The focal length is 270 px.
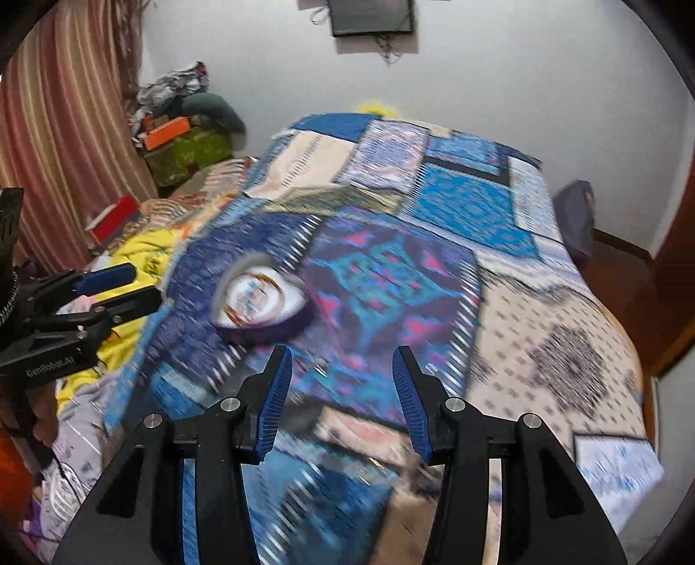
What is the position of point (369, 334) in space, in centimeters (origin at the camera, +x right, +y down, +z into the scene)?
(2.9, 4.4, 25.1)

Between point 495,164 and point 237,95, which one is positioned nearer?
point 495,164

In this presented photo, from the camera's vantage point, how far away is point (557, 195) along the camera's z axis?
1045 mm

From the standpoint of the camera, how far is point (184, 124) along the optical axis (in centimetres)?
114.2

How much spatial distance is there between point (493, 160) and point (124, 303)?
752mm

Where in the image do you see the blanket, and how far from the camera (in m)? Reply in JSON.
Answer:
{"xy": [542, 304], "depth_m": 0.246}

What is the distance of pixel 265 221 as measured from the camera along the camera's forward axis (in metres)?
0.36

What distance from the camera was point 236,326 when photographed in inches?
8.90

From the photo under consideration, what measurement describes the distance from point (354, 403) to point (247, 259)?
187 mm

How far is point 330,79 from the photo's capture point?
112.4 centimetres

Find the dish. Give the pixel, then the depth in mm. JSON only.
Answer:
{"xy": [260, 304], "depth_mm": 258}

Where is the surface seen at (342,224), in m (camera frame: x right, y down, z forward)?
(0.005, -0.079, 0.331)

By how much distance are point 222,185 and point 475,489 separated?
113.8 cm

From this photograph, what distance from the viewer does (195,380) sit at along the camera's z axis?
0.720 feet

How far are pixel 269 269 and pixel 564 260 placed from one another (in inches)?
19.60

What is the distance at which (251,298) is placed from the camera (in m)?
0.26

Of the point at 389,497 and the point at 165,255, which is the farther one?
the point at 165,255

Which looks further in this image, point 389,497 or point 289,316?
point 289,316

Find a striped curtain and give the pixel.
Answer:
[65,130]

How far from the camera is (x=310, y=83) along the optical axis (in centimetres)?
116.7

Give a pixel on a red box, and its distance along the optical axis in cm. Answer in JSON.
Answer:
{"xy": [115, 217], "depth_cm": 88.8}
